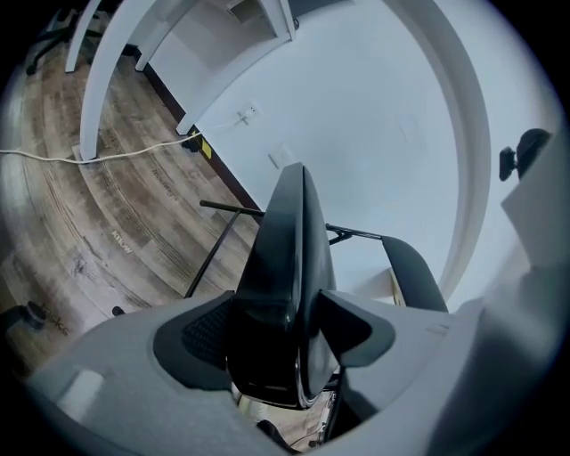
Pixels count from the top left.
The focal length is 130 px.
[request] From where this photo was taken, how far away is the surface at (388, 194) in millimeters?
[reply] About 632 millimetres
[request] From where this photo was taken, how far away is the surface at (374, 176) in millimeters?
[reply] About 600 millimetres
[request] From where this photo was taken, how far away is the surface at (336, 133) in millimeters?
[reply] About 528 millimetres
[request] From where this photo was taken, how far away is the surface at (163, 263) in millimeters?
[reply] About 354 millimetres
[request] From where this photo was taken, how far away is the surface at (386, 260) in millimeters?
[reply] About 898 millimetres
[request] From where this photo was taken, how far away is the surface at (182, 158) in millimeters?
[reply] About 553 millimetres
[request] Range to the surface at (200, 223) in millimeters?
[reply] About 540 millimetres
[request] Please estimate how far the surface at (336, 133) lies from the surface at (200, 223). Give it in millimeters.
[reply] About 743 millimetres
